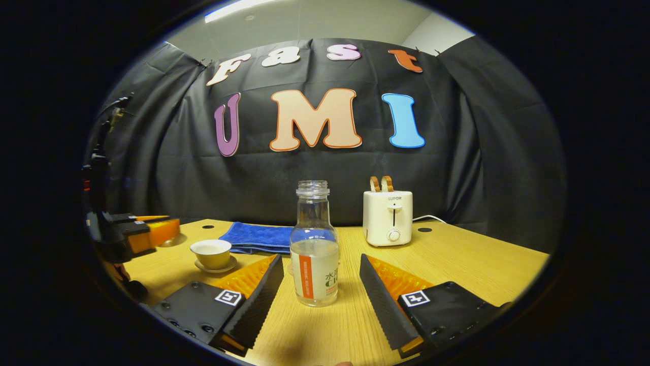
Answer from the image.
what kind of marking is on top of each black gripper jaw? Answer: a small black and white square tag
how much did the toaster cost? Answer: can't tell from the photo
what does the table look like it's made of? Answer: it looks like light, yellowish wood or a wood-look laminate.
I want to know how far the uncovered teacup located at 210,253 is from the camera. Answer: 21.2 cm
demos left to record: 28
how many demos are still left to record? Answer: 28 demos
